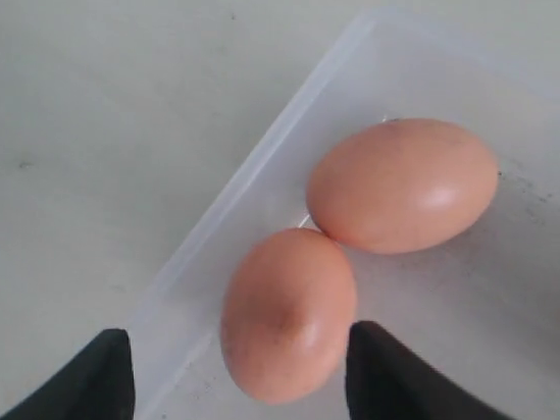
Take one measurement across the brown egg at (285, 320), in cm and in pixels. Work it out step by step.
Real size ≈ 5.5 cm
Edges: (265, 402), (308, 230)
Size in pixels = √((308 − 265)² + (402 − 230)²) = 177 px
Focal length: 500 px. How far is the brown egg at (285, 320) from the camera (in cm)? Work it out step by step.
Depth = focal length × real size ÷ size in pixels = 500 × 5.5 ÷ 177 = 15.5 cm
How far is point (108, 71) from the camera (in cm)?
25.1
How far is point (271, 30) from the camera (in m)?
0.23
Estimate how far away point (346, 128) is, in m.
0.20
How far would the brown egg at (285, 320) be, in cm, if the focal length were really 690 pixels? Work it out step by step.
Depth = focal length × real size ÷ size in pixels = 690 × 5.5 ÷ 177 = 21.4 cm
